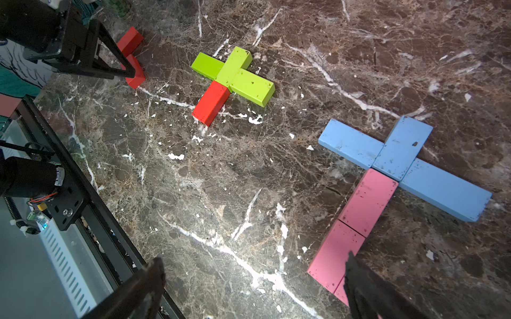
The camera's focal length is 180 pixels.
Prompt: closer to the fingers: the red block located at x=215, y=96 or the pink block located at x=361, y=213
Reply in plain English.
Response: The pink block — that one's closer.

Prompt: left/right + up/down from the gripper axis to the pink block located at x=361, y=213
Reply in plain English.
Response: Move 10.8 cm to the right and 3.5 cm down.

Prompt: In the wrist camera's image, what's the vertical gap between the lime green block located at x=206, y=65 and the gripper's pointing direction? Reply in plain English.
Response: It's 9.1 cm up.

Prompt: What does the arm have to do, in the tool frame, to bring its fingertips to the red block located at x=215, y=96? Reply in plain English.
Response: Measured from the fingertips in the tool frame, the red block located at x=215, y=96 lies 5.8 cm to the left, 5.2 cm up and 21.8 cm forward.

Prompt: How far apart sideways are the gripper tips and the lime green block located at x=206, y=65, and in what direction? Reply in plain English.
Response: I'd say 7.7 cm to the left.

